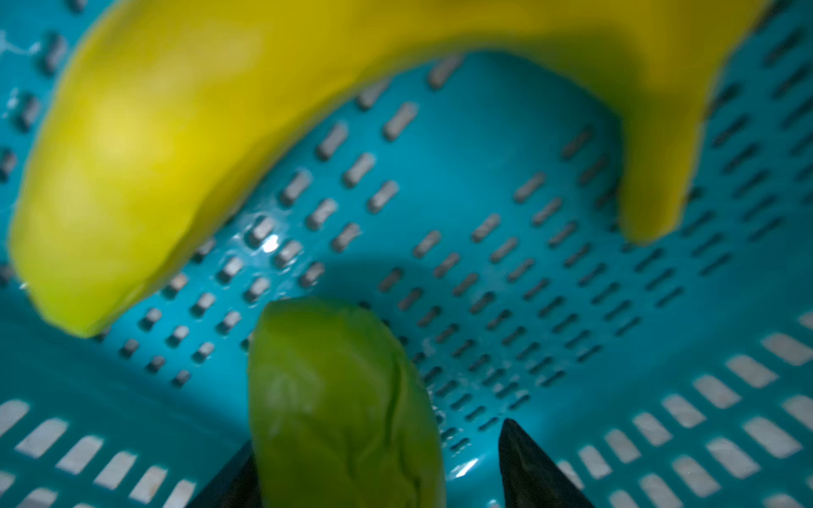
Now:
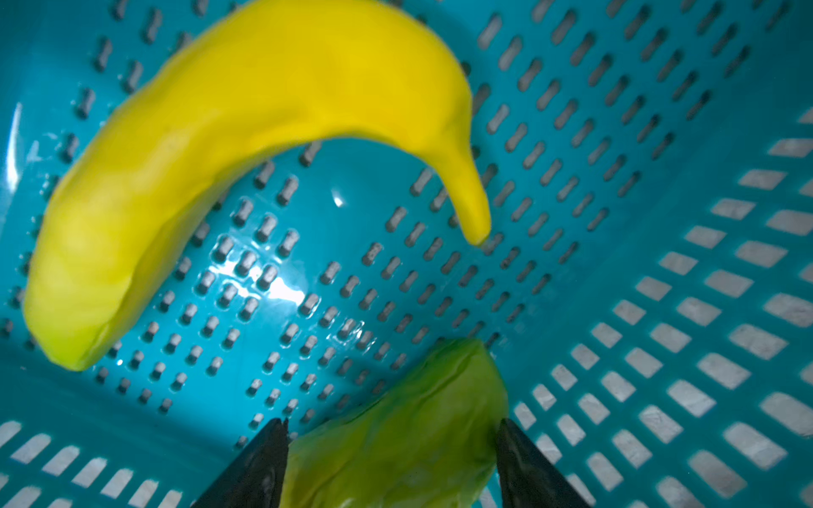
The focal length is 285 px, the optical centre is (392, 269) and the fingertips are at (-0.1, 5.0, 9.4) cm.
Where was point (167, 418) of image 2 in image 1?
[180, 393]
